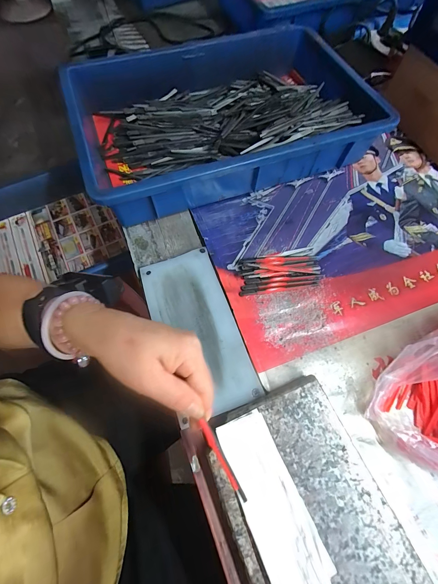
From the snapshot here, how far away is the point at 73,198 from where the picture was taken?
0.628 meters

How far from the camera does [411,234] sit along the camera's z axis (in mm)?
371

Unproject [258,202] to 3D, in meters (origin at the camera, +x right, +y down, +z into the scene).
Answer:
(0.059, -0.137, 0.394)

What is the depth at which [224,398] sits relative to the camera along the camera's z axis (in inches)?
10.78

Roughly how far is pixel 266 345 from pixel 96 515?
10.62 inches

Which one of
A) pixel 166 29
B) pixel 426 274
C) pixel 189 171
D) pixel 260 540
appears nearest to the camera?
pixel 260 540

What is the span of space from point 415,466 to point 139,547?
348 mm

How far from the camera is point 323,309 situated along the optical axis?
12.76 inches

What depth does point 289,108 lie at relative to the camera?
15.81 inches

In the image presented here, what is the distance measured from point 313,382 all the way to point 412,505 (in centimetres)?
14.1

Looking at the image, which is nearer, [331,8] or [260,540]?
[260,540]

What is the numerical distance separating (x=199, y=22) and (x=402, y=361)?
848 mm

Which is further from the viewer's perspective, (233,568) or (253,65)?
(253,65)

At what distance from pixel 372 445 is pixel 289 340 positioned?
0.133m

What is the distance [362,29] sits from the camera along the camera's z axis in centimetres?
52.9

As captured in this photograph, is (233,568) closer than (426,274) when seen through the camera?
Yes

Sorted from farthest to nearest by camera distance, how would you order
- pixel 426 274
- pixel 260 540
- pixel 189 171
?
pixel 426 274
pixel 189 171
pixel 260 540

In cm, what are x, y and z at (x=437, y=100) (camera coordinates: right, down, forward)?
(34.8, -30.6, 41.2)

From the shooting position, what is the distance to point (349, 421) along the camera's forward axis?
10.77 inches

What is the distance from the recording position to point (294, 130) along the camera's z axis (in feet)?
1.244

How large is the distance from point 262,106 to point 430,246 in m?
0.334

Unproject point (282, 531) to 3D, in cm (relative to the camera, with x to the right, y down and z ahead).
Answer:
(5.3, 19.9, 21.5)

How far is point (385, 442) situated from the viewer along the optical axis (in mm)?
264
